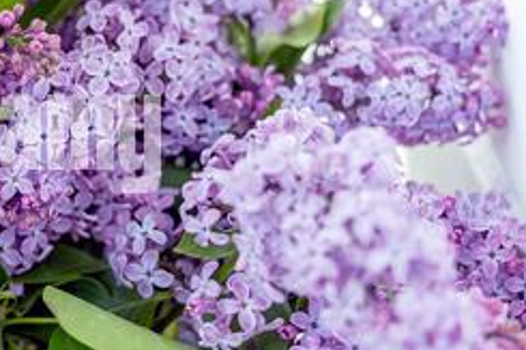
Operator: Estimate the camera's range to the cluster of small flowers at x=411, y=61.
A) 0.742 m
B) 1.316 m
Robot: A)
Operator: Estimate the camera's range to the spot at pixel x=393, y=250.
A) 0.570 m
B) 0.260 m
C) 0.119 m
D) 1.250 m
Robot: A)
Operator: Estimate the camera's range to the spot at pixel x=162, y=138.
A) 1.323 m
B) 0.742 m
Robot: B)
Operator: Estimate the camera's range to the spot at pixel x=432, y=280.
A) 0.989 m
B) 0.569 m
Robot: B)
